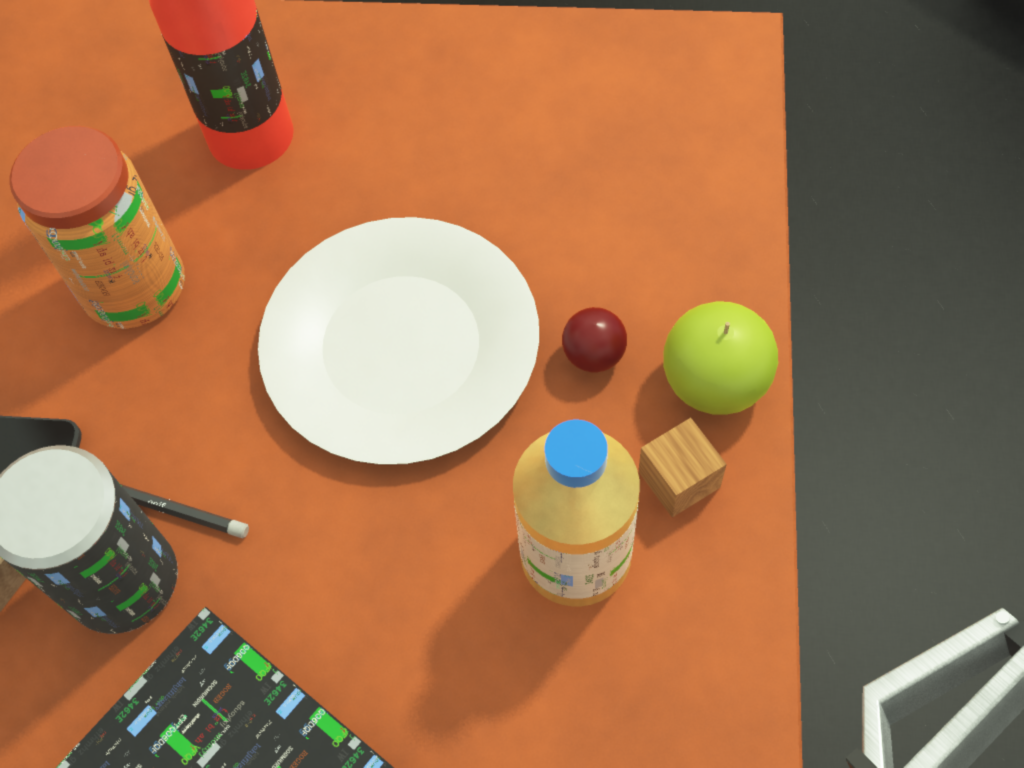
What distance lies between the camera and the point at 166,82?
91.2 centimetres

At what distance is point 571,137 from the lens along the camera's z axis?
87.4 cm

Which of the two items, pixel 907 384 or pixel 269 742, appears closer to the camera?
pixel 269 742

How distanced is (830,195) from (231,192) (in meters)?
1.134

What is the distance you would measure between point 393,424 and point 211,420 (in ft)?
0.377

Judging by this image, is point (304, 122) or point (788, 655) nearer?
point (788, 655)

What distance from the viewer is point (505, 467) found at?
765 mm

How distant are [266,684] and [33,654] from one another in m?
0.141

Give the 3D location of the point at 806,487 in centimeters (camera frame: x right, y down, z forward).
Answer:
(36.8, 12.9, 159.7)

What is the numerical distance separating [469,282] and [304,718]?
0.947ft

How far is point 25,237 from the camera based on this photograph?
2.808 feet

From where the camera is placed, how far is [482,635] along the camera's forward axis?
0.719m

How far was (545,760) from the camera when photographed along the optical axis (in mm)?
686

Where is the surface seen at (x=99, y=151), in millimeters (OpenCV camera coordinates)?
(-234, -132, 725)

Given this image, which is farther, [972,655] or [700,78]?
[700,78]

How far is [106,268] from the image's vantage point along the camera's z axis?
0.753 metres

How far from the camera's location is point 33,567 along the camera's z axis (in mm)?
623

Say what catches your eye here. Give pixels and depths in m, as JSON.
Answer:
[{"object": "plate", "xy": [398, 340], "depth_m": 0.803}, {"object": "pencil", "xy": [188, 513], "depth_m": 0.751}]
